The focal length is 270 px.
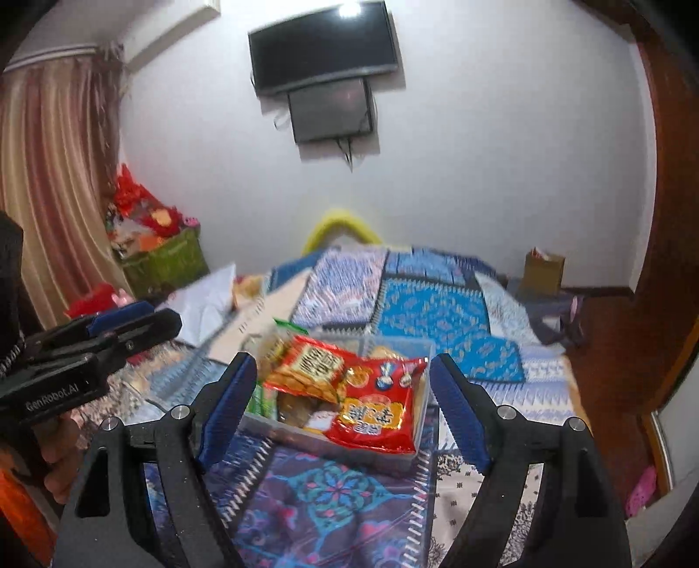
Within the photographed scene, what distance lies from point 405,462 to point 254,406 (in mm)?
197

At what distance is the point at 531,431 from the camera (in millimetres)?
62

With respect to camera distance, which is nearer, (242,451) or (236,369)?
(236,369)

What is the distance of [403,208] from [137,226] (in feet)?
5.049

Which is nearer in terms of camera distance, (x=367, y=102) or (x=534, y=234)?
(x=367, y=102)

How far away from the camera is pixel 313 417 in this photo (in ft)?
0.969

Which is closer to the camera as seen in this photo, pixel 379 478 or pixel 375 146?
pixel 379 478

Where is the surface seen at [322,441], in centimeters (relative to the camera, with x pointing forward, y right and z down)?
(25.8, -2.0, 16.3)

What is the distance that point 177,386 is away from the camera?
458mm

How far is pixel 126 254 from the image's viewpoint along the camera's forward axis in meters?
1.267

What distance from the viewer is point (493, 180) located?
3.720 feet

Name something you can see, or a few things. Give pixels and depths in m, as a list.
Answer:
- box (385,459): 0.242 m

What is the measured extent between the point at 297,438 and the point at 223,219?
5.308 feet

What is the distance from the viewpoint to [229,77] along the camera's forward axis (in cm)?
110.0

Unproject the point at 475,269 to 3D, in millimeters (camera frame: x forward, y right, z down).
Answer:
(676, 368, -56)

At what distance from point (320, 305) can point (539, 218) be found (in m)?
1.343

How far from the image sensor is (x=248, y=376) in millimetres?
105

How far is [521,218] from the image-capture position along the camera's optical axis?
1188 millimetres
